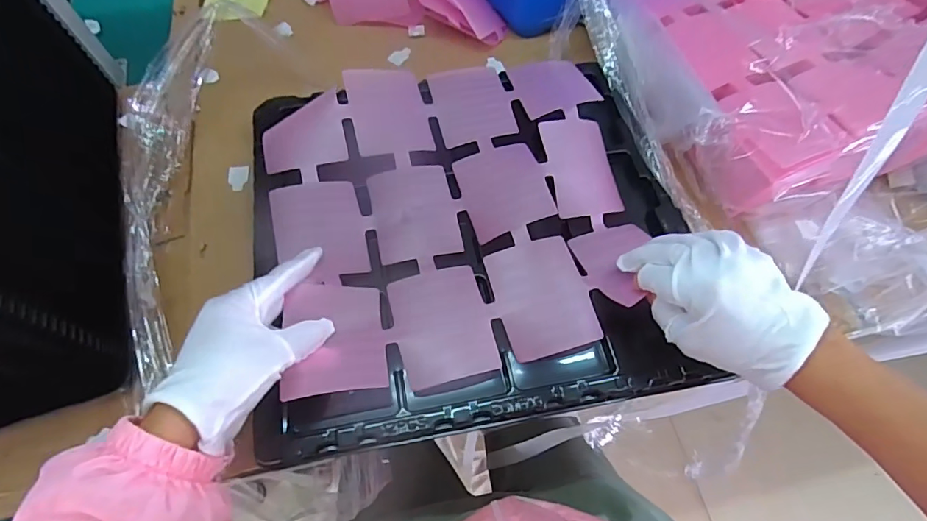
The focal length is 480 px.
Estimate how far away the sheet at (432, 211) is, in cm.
41.2
